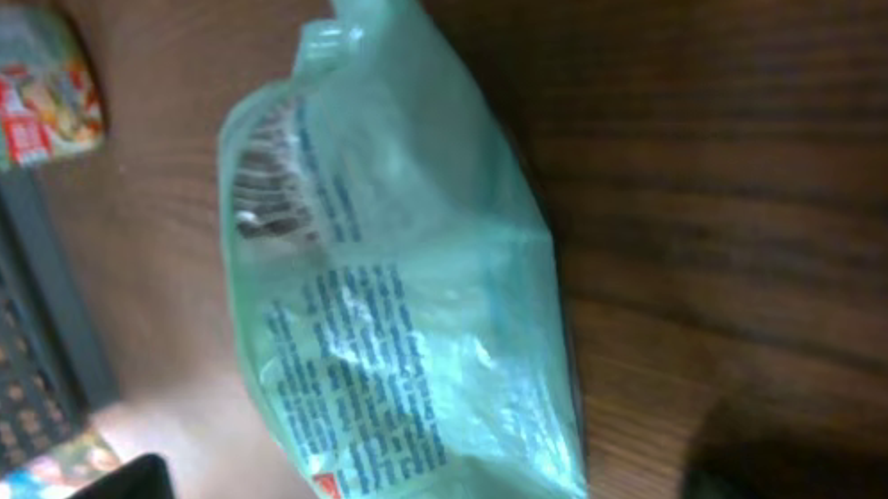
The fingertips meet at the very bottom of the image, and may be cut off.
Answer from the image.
For a straight-on approach to the pale green plastic packet at pixel (387, 241), shift the end effector 1 cm left and 4 cm up.
The pale green plastic packet at pixel (387, 241) has a depth from the camera of 9 cm.
